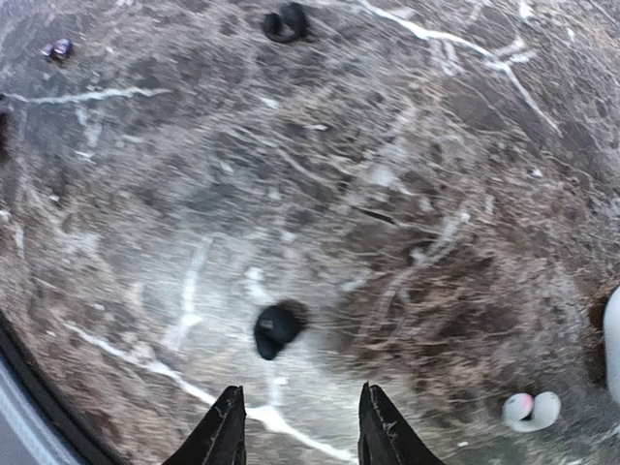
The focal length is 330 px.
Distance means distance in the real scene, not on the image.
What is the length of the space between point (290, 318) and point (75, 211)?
0.169 meters

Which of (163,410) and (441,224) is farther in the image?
(163,410)

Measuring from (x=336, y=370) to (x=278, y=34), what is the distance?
17.8cm

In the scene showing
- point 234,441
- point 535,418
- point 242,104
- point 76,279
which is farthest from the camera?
point 76,279

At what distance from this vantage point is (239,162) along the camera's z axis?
0.165m

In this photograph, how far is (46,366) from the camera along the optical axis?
0.202 metres

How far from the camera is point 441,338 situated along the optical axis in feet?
0.447

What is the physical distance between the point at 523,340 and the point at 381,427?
0.102 metres

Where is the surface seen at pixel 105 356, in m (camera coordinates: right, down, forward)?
(-0.129, 0.081, 0.184)

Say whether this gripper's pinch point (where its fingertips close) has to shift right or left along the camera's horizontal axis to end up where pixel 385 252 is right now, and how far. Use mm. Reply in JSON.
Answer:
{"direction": "right", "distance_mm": 37}

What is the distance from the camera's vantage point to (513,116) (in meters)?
0.132

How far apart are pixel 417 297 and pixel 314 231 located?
0.056 m

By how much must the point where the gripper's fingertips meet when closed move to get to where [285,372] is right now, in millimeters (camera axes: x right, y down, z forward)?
(-8, 16, 60)

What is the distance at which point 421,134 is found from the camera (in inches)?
5.65

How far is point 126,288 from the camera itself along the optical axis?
0.181 metres

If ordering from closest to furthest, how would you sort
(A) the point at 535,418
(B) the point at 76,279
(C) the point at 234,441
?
(C) the point at 234,441
(A) the point at 535,418
(B) the point at 76,279

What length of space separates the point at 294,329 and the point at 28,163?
0.883ft

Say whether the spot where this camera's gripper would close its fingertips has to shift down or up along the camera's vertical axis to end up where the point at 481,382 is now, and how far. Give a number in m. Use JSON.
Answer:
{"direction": "down", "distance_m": 0.018}

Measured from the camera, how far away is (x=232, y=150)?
0.167 meters

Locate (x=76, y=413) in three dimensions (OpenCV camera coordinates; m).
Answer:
(-0.175, 0.140, 0.192)

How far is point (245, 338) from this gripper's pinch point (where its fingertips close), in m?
0.072

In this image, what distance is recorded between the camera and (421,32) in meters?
0.145

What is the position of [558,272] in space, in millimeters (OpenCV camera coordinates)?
(121, 18, 123)

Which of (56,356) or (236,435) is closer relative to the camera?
(236,435)

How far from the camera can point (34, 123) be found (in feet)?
0.732

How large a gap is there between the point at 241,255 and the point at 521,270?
0.135 m

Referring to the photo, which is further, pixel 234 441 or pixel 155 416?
pixel 155 416
